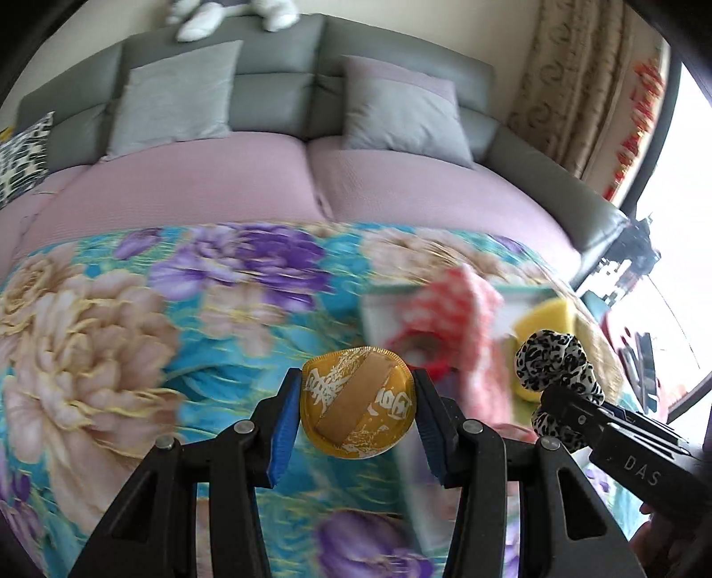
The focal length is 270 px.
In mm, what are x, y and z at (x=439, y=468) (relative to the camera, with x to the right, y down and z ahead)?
(25, 48, 67)

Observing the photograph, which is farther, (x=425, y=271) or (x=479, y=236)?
(x=479, y=236)

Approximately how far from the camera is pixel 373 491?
16.4 cm

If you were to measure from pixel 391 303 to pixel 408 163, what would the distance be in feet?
1.616

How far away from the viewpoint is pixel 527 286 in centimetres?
31.0

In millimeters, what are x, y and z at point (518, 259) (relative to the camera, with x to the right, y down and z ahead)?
(281, -80, 406)

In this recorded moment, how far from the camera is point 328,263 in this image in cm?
30.5

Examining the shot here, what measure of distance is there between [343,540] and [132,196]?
22.31 inches

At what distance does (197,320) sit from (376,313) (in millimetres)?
171

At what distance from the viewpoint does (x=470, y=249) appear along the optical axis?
393 mm

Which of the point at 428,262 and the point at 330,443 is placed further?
the point at 428,262

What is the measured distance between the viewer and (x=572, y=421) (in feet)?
0.351

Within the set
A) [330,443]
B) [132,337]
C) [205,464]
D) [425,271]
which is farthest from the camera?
[425,271]

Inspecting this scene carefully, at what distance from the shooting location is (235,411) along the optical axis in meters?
0.180

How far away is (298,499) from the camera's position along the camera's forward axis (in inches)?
5.97

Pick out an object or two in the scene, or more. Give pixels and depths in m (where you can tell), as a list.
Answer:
- floral blanket (111, 338)
- pink-covered sofa bed (267, 191): 0.414 m
- patterned pillow (22, 156)

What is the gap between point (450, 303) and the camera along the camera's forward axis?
0.241 metres

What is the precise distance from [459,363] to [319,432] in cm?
15.7
